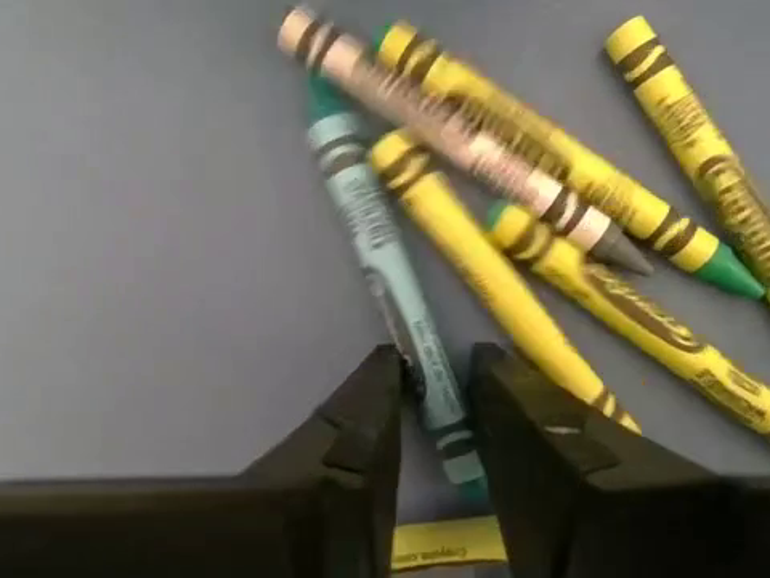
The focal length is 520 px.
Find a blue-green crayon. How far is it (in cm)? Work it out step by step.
Pixel: (337, 143)
Edge pixels: (312, 77), (480, 499)
Size in pixels = sqrt((480 - 312)**2 + (499 - 77)**2) = 454 px
Actual size ~ 8.8 cm
Distance from the camera = focal length * actual size / size in pixels = 520 * 8.8 / 454 = 10.1 cm
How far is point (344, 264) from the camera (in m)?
0.102
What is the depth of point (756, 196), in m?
0.093
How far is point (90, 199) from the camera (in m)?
0.106
